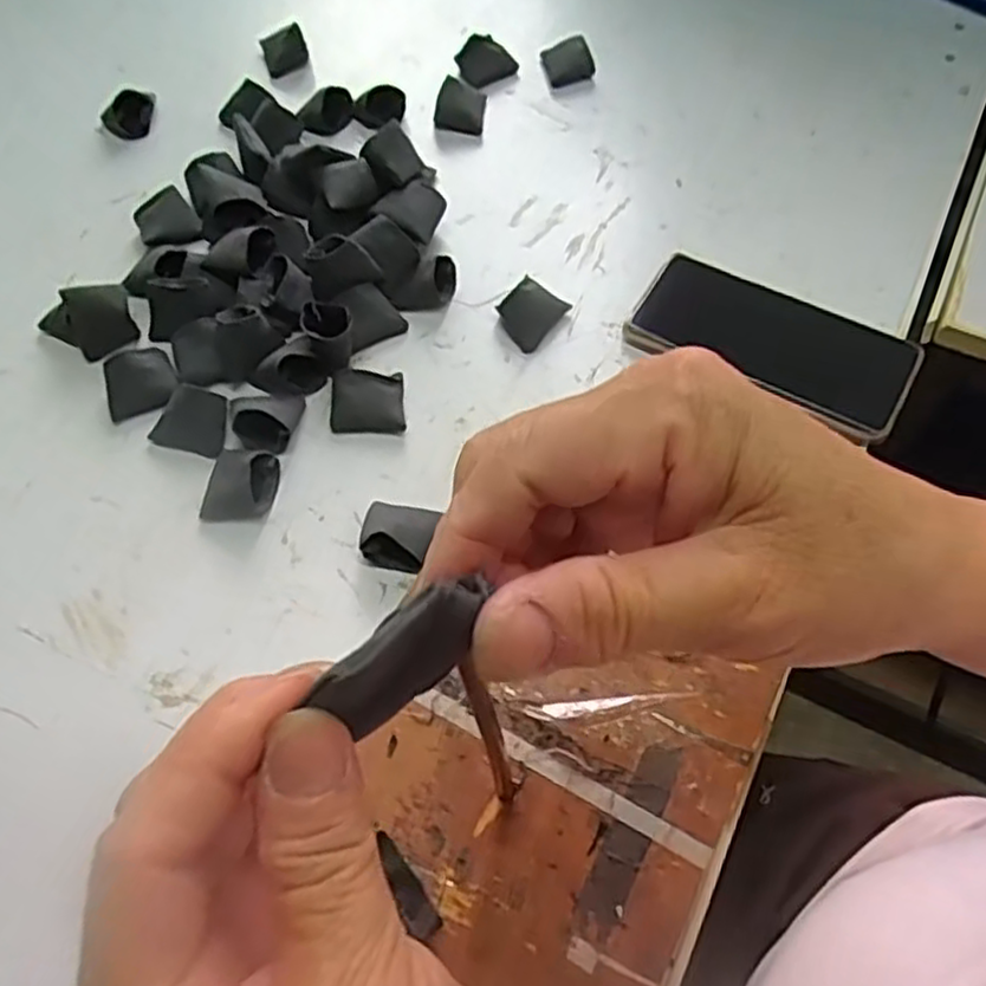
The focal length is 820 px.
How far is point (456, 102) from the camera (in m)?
0.575
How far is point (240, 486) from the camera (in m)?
0.427
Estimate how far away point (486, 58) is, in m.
0.600
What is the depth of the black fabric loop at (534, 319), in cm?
49.4
